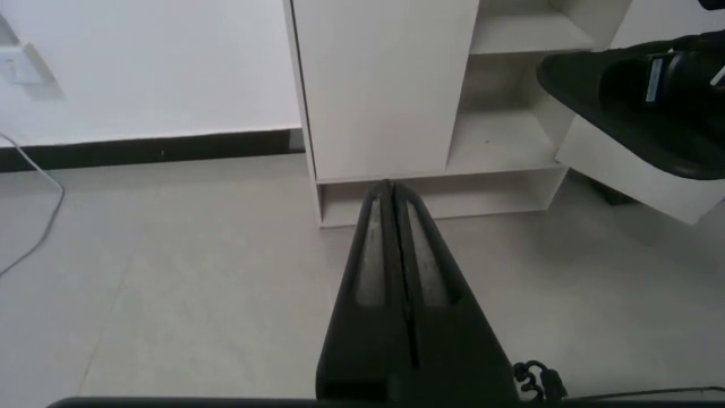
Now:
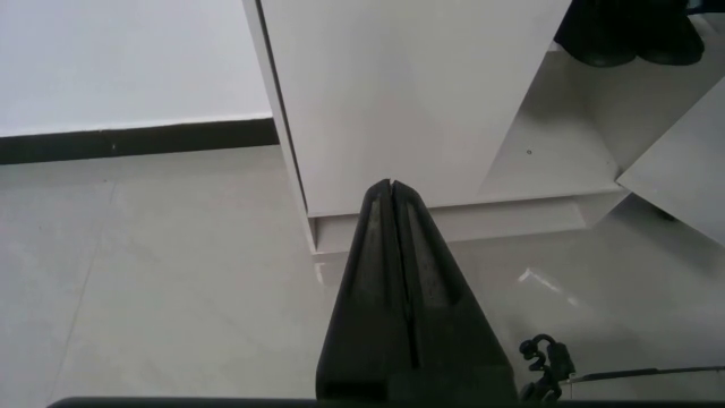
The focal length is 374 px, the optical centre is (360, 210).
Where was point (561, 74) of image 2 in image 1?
[511, 89]
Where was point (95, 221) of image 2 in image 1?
[145, 206]
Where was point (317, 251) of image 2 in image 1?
[323, 223]
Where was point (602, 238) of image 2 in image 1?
[557, 216]
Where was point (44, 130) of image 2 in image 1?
[112, 139]
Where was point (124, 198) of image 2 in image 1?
[168, 191]
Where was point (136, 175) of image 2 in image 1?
[178, 174]
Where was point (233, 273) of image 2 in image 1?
[255, 242]
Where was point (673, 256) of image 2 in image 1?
[617, 228]
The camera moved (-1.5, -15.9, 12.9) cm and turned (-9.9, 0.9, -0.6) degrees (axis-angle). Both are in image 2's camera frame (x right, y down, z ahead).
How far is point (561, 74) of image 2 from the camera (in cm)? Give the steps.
Match in image 1: (511, 89)
Lens distortion: small
With the camera's turn undone = (511, 89) rotated by (9.9, -0.9, 0.6) degrees = (517, 15)
Disparity in y = 15 - 74 = -59 px
Pixels from centre = 15 - 210 = -195 px
Depth = (focal length * move down - pixels from centre * move ahead) / disparity = (374 * (-15.9) - (-195) * 12.9) / (-59) = (-5946.6 - (-2515.5)) / (-59) = -3431.1 / (-59) = 58.2 cm
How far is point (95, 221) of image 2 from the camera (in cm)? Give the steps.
Match in image 1: (145, 206)
Lens distortion: small
With the camera's turn undone = (145, 206) rotated by (9.9, -0.9, 0.6) degrees = (134, 138)
Disparity in y = 138 - 221 = -83 px
Pixels from centre = 138 - 210 = -72 px
Depth = (focal length * move down - pixels from centre * move ahead) / disparity = (374 * (-15.9) - (-72) * 12.9) / (-83) = (-5946.6 - (-928.8)) / (-83) = -5017.8 / (-83) = 60.5 cm
